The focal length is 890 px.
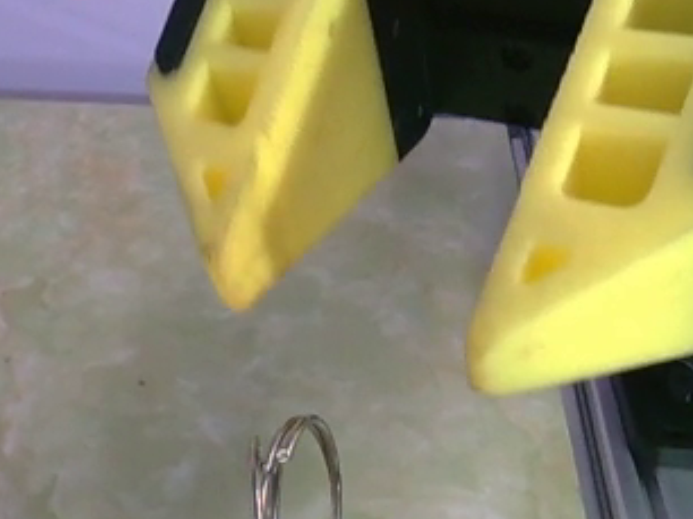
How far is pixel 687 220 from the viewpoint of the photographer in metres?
0.109

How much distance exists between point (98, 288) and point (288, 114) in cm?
37.2

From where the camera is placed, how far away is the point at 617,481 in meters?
0.382

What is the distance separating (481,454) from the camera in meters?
0.389

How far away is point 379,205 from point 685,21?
0.458 m

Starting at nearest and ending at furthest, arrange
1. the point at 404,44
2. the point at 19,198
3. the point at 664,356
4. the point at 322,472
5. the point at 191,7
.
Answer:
1. the point at 664,356
2. the point at 191,7
3. the point at 404,44
4. the point at 322,472
5. the point at 19,198

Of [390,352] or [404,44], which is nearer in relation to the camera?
[404,44]

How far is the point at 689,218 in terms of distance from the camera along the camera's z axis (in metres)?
0.109

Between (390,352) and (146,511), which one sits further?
(390,352)

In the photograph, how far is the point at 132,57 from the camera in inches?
29.49

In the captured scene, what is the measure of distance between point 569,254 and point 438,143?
1.837 feet

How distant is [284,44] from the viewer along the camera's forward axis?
13.8cm

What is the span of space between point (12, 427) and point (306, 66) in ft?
1.000

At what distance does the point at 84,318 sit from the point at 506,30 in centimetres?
33.9

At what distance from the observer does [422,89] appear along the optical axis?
187 millimetres

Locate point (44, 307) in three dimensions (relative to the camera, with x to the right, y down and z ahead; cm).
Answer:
(-16.4, 2.6, 46.7)

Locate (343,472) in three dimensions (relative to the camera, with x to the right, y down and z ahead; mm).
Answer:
(-2, 90, 374)

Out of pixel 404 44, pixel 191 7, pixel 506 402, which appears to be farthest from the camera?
pixel 506 402

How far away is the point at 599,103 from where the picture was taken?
0.120 m

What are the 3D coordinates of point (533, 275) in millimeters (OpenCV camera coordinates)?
(23, 2, 113)

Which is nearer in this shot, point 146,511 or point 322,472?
point 146,511

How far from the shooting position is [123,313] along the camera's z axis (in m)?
0.464

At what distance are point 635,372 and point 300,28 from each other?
0.331 meters
